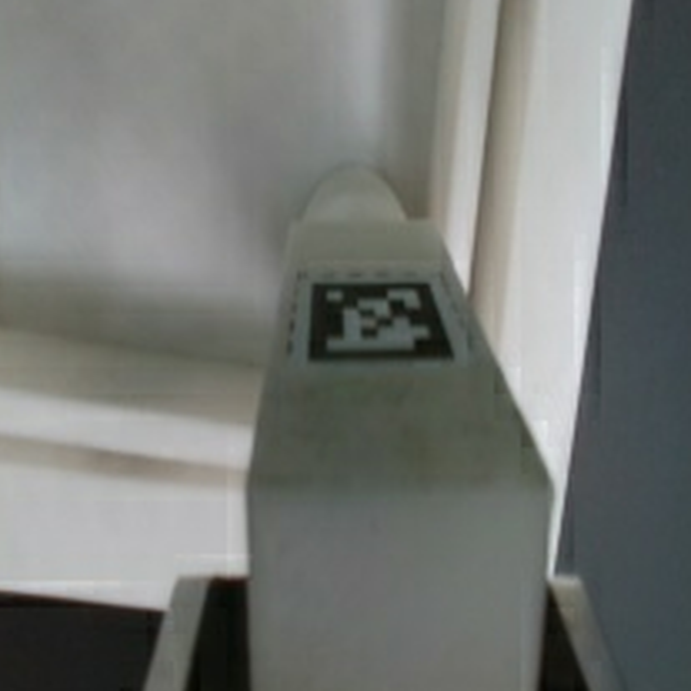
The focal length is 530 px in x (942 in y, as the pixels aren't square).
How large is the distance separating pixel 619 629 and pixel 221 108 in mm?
152

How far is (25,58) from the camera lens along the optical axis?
136 millimetres

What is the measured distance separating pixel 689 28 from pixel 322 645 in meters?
0.14

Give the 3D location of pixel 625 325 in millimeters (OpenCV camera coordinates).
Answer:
(81, -3, 154)

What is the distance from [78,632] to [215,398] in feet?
0.23

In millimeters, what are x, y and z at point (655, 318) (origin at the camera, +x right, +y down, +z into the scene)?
(90, -4, 154)

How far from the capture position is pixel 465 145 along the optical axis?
128 mm

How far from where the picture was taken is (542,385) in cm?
12.6

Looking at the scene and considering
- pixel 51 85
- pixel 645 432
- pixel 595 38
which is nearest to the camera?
pixel 595 38

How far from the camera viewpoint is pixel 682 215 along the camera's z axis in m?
0.15

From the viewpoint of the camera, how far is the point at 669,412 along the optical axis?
15.9 centimetres

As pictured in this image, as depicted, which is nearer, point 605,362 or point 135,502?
point 135,502

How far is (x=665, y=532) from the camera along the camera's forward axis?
0.544 feet

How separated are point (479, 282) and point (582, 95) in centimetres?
3.1

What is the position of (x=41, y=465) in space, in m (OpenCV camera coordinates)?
(-0.074, 0.016, 0.128)

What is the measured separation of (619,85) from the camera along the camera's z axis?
0.11 metres

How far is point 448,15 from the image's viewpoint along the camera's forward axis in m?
0.14

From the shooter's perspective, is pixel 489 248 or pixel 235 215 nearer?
pixel 489 248

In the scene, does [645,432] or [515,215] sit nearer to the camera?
[515,215]

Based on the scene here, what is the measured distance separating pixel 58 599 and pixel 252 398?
0.253 feet

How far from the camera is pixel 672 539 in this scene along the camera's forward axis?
16.6 centimetres

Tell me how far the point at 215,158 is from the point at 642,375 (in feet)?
0.42

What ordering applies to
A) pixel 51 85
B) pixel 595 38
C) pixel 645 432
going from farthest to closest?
1. pixel 645 432
2. pixel 51 85
3. pixel 595 38
